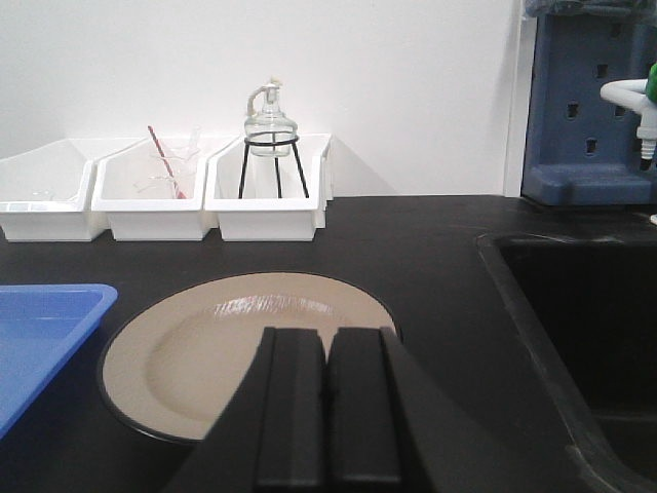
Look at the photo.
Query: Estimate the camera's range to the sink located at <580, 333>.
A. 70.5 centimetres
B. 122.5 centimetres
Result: A. 70.5 centimetres
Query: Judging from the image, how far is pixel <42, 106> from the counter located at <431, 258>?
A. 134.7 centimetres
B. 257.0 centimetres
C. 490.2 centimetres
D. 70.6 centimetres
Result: D. 70.6 centimetres
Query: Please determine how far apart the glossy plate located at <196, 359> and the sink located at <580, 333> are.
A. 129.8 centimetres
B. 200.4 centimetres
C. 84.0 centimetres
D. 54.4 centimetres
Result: D. 54.4 centimetres
